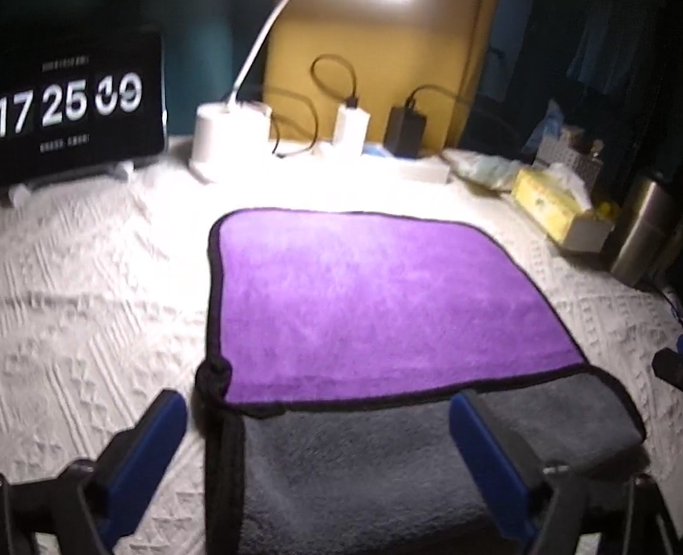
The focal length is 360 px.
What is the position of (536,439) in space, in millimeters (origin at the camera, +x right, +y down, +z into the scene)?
(116, 91, 170)

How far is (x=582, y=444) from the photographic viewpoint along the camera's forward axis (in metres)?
0.165

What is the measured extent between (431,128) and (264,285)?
15.74 inches

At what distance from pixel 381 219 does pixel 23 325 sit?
0.326 metres

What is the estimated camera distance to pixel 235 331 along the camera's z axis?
0.206 m

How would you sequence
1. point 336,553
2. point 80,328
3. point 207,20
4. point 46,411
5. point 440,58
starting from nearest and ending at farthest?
point 336,553, point 46,411, point 80,328, point 207,20, point 440,58

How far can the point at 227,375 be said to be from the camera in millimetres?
175

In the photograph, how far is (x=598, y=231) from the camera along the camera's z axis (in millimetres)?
367

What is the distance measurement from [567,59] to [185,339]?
2.235 m

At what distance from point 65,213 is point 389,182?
0.380 metres

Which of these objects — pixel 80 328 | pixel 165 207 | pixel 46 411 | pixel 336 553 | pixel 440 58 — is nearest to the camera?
pixel 336 553

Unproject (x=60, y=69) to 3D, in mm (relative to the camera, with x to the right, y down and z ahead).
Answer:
(-314, -249, 261)

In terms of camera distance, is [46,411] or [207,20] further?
[207,20]

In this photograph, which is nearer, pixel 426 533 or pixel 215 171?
pixel 426 533

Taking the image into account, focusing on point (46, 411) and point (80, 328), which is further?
point (80, 328)

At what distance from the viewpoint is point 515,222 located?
0.453 metres

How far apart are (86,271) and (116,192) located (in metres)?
0.129

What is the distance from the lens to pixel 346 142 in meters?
0.419

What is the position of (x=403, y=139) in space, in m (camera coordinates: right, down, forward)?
(0.085, -0.185, 0.450)

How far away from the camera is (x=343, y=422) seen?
168 millimetres

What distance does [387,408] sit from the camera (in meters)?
0.183

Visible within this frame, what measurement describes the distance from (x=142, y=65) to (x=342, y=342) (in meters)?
0.391

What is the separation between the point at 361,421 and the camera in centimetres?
17.1
